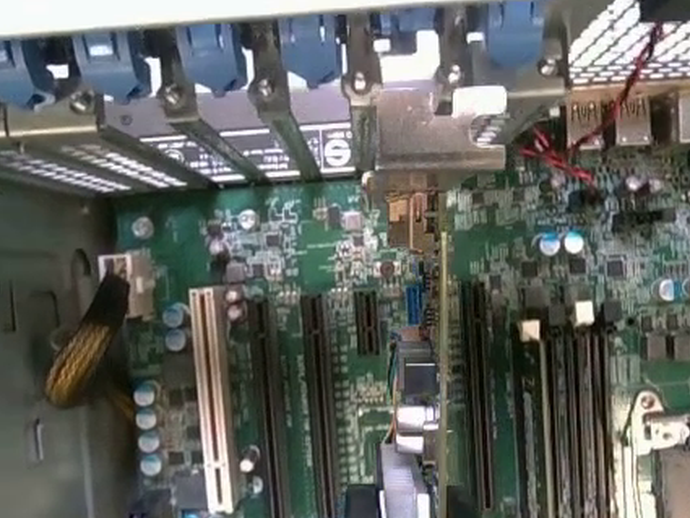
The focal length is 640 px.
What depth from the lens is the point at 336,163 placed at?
0.829 feet

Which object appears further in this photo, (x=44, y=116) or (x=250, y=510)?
(x=250, y=510)

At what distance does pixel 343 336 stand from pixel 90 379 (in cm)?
9.7

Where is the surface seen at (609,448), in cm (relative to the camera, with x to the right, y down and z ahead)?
(10.3, 7.4, 24.1)

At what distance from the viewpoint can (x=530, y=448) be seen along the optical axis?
0.246 metres

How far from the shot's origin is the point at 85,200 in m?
0.241

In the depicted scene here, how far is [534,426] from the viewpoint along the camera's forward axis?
0.246 m

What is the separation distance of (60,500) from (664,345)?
0.223m

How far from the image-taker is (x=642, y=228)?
247mm

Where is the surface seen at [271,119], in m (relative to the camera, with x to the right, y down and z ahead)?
(-0.016, -0.031, 0.148)

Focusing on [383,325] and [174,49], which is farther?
[383,325]

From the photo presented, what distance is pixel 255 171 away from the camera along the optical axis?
22.6 cm

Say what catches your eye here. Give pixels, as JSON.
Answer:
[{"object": "gpu", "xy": [440, 400]}]

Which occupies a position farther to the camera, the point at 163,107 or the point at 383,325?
the point at 383,325

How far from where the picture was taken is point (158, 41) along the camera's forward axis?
13.6 cm

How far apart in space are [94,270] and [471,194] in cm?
14.8

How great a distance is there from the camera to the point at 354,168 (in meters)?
0.247

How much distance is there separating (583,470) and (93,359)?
7.28 inches
